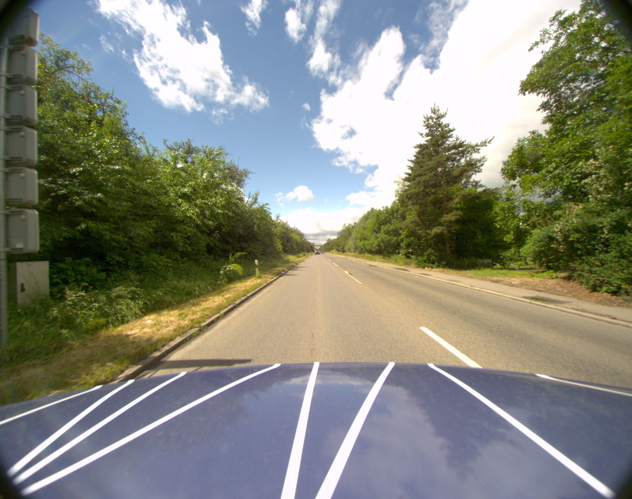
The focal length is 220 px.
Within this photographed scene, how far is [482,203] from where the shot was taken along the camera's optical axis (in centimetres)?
1808

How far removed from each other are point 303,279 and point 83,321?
9374mm

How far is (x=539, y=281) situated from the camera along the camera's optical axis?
389 inches

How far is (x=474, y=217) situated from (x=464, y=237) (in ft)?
13.5

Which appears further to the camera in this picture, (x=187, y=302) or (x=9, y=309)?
(x=187, y=302)

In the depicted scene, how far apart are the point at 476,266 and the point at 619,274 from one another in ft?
37.9

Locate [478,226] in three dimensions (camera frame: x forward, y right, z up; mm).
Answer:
(18979, 13767, 2185)

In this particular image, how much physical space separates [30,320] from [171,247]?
702 cm

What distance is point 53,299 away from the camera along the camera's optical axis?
226 inches

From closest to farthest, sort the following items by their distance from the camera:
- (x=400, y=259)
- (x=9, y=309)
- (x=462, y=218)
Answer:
1. (x=9, y=309)
2. (x=462, y=218)
3. (x=400, y=259)

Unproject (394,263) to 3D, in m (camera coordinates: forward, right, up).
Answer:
(24.15, 8.42, -1.23)

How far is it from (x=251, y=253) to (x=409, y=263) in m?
14.8

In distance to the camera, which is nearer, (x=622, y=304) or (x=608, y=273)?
(x=622, y=304)

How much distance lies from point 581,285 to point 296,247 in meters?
54.6

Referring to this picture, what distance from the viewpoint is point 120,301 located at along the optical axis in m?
5.70

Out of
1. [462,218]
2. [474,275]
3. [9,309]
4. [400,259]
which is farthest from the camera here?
[400,259]

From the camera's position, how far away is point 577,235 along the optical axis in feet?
23.2

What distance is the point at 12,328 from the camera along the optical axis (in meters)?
3.97

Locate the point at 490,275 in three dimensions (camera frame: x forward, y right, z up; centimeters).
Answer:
(1255, 983, -136)

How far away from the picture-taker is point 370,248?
41025 mm

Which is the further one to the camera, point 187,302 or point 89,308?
point 187,302

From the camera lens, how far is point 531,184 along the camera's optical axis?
38.7 feet

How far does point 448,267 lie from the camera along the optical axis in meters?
16.5
